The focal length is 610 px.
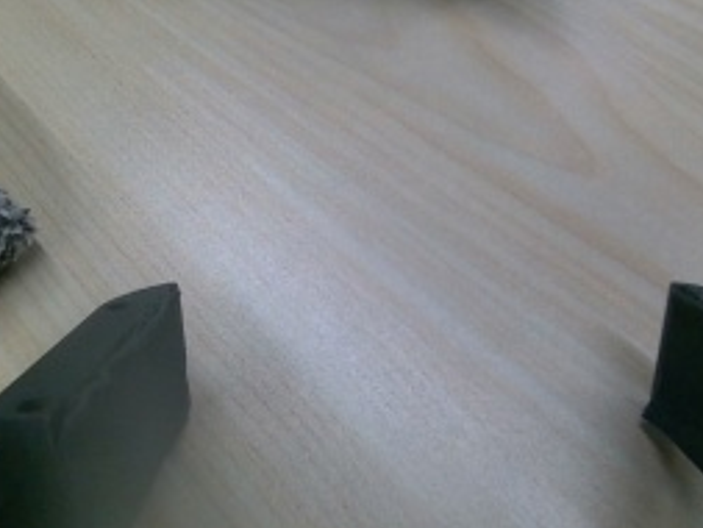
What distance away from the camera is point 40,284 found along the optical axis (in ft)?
0.377

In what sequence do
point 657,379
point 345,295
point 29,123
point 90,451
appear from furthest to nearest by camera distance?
point 29,123, point 345,295, point 657,379, point 90,451

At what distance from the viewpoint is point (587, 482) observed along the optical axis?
0.093 metres

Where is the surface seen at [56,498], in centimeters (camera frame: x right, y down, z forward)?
(-2.8, 2.3, 5.8)

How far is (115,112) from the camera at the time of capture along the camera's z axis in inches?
5.41

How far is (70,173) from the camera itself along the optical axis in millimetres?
129

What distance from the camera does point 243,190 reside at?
0.125 meters

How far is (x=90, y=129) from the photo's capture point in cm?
13.5

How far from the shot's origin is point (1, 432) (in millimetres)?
56

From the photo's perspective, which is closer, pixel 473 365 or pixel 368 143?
pixel 473 365

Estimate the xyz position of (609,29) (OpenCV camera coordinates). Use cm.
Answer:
(6.3, -5.7, 14.7)

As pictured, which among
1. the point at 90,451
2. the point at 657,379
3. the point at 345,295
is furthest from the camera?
the point at 345,295

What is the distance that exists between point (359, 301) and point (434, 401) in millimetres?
23

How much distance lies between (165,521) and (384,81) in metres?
0.101

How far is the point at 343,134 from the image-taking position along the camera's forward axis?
5.19 inches

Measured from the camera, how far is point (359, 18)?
0.497 feet

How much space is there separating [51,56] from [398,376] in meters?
0.115

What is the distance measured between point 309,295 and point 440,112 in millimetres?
53

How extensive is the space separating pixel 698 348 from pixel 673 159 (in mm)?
63

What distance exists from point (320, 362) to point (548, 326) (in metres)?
0.041

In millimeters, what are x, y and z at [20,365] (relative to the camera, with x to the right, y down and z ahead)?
(-58, 18, 106)

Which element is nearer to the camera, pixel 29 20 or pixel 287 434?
pixel 287 434

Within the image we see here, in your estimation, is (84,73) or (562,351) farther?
(84,73)
